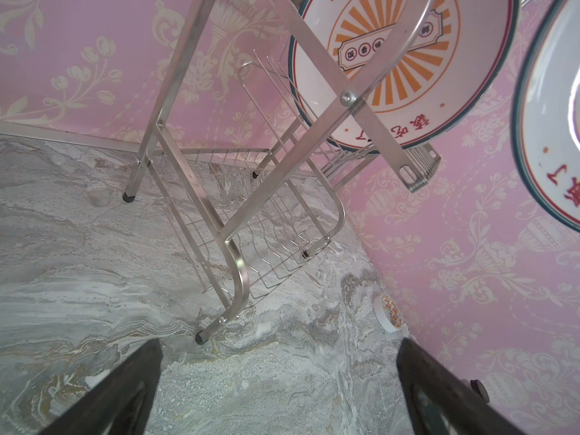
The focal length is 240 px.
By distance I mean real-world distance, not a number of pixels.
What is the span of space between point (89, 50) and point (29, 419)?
1.273 feet

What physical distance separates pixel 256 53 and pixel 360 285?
22.79 inches

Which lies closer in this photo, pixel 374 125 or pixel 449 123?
pixel 374 125

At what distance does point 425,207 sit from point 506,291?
0.273 m

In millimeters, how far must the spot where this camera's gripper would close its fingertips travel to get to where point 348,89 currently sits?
149

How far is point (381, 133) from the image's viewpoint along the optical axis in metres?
0.168

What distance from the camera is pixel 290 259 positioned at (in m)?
0.554

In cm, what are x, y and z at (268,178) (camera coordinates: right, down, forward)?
(-1.8, -3.1, 20.6)

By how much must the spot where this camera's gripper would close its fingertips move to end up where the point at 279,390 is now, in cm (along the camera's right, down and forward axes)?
(-1.2, 19.7, 28.0)

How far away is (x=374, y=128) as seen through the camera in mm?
169

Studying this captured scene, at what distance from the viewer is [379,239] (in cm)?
85.4

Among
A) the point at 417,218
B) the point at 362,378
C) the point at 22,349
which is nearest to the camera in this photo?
the point at 22,349

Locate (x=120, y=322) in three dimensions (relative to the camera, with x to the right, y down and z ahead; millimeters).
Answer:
(-204, 118, 285)

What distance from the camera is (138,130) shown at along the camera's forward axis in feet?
1.428

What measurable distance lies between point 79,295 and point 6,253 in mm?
82

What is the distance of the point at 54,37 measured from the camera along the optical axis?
0.923 ft

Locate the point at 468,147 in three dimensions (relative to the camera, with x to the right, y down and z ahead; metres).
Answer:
(0.490, -0.179, 0.691)

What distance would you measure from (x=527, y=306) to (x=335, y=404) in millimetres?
559

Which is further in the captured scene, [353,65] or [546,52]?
[353,65]

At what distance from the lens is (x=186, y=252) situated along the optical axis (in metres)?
0.385

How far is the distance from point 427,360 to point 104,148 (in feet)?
1.603

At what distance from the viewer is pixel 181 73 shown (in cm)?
24.8

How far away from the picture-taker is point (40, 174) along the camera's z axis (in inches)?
12.11

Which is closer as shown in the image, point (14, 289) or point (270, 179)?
point (270, 179)

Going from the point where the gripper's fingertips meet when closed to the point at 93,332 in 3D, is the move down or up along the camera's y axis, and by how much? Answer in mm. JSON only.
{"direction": "down", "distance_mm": 70}

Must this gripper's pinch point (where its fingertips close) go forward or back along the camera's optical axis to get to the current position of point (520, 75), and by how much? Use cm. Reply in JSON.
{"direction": "forward", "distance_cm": 5.8}

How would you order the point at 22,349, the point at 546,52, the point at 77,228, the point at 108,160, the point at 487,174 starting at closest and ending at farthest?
the point at 546,52 < the point at 22,349 < the point at 77,228 < the point at 108,160 < the point at 487,174
